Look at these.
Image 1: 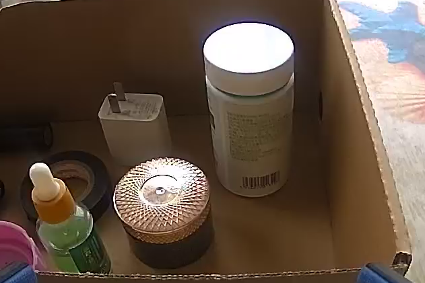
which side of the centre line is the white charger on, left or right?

left

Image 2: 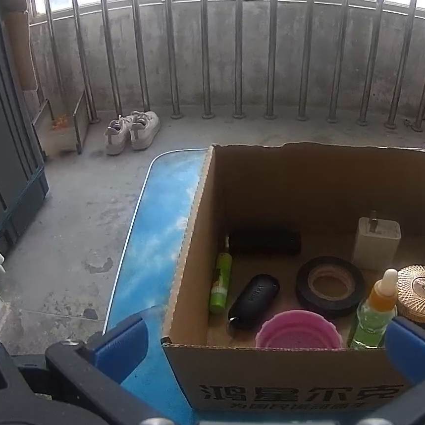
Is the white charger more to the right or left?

right

